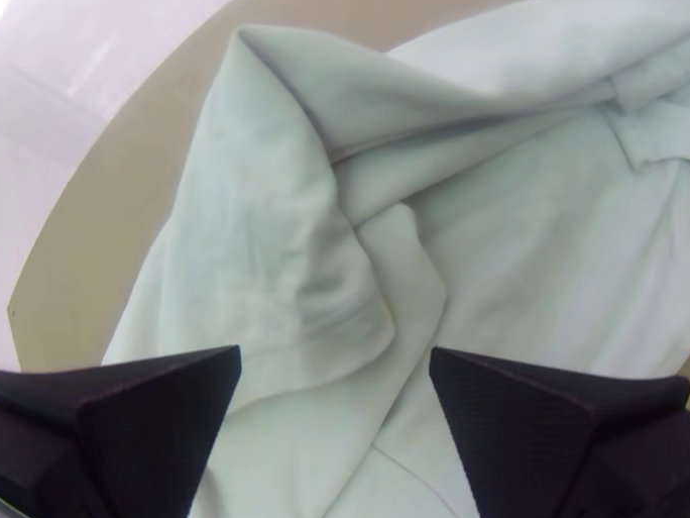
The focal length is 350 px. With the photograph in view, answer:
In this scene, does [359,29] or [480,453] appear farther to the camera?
[359,29]

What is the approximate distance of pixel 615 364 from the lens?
0.14 meters

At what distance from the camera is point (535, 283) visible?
15.9 centimetres

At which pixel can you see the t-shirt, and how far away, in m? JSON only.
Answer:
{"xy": [278, 249], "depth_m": 0.134}

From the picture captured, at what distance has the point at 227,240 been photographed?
13.8cm

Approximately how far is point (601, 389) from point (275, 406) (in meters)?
0.17

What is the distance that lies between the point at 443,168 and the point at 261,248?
8.9cm

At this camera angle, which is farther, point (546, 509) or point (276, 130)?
point (276, 130)

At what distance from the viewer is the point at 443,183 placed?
0.589 feet

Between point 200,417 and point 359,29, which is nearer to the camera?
point 200,417

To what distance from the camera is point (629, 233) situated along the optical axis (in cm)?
14.7

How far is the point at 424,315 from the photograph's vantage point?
16.5 cm

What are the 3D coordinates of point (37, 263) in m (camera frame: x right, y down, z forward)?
(-0.350, 0.002, 0.282)

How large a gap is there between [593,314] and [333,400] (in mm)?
146

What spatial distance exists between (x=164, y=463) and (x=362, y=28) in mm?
275

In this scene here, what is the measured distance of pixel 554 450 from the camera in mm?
50

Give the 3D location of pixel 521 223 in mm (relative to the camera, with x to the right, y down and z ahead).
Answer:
(93, -19, 166)

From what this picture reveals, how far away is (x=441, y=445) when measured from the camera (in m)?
0.15
